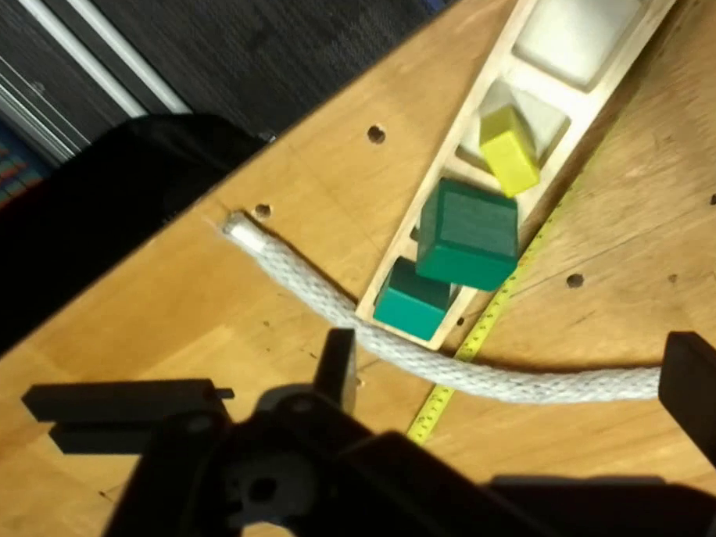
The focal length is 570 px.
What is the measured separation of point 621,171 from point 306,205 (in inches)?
6.28

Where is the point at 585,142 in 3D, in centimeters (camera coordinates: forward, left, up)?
(25.8, -10.5, 5.8)

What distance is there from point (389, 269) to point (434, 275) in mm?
51

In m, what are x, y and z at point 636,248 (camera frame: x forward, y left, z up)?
(0.284, -0.143, 0.010)

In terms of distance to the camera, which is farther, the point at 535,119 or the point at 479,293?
the point at 479,293

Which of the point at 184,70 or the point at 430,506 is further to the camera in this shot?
the point at 184,70

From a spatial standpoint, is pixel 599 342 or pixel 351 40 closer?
pixel 599 342

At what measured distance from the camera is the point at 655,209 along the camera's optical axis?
269mm

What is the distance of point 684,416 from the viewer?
0.461ft

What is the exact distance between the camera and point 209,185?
1.137 m

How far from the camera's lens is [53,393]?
445 millimetres

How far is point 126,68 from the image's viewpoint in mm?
1258

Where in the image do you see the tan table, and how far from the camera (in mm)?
(642, 208), 271 mm

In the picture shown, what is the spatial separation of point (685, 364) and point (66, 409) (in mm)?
433

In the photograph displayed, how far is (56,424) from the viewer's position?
0.474m

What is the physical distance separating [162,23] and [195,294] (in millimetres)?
1013

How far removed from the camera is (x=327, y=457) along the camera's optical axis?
0.316ft

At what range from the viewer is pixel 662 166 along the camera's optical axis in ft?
0.843
